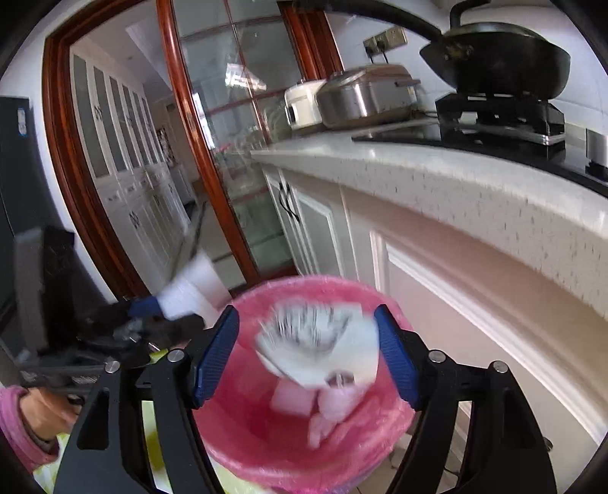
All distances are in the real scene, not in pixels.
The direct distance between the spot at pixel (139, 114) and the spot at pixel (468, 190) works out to 334.3 centimeters.
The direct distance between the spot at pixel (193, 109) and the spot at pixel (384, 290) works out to 113.3 centimeters.
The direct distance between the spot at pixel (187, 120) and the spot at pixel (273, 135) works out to 46.2 centimeters.
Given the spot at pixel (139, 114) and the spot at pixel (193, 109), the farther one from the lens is the spot at pixel (139, 114).
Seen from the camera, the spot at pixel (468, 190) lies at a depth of 11.7 centimeters.
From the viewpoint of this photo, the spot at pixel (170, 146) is 406.7 centimeters away.
